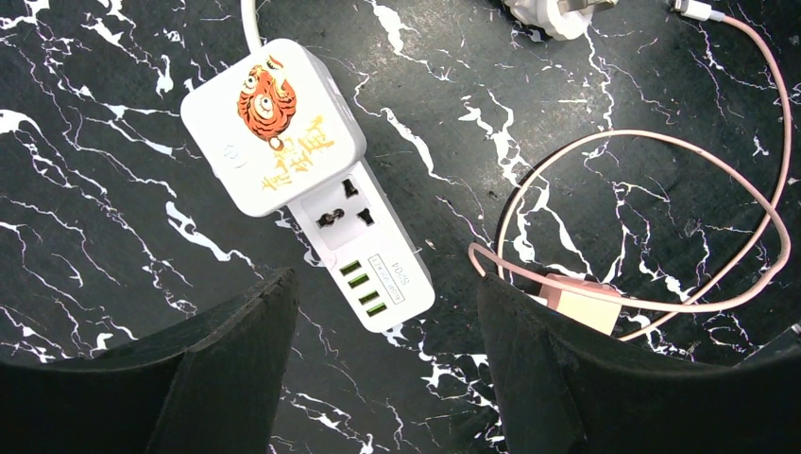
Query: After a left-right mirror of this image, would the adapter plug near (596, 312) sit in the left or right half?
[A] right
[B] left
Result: B
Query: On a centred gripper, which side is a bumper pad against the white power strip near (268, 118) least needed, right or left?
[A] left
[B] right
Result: B
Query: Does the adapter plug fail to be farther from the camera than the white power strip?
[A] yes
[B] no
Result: B
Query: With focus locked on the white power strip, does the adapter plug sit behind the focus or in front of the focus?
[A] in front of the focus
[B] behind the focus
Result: B
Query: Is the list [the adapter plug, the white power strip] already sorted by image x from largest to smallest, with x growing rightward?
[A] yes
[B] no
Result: A
